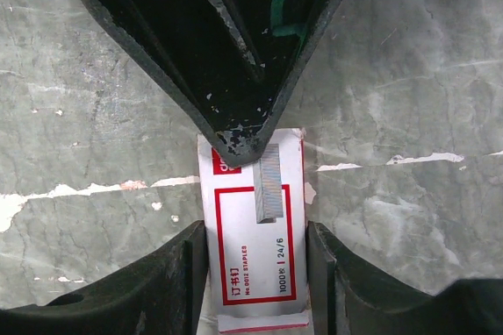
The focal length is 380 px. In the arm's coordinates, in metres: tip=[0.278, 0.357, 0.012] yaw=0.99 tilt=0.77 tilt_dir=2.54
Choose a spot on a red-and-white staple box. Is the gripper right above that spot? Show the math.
Red-and-white staple box: pixel (260, 238)
Spot straight below the gripper: (257, 231)
Offset right in the picture ≈ 0.001 m
Offset up in the picture ≈ 0.000 m
Picture right, in the arm's axes = (cos(yaw), sin(yaw)) = (cos(0.99), sin(0.99)) = (0.549, 0.836)
Picture up, in the arm's axes = (-sin(yaw), cos(yaw)) = (-0.836, 0.549)
Move = offset right × picture right + offset up × picture up = 0.001 × (0.549, 0.836) + 0.000 × (-0.836, 0.549) = (0.001, 0.001) m
New position = tip + move = (0.278, 0.357) + (0.001, 0.001) = (0.279, 0.358) m
Length of the move = √(0.001² + 0.001²) = 0.001 m
Lined up (within 0.02 m)? 0.001 < 0.02, so yes
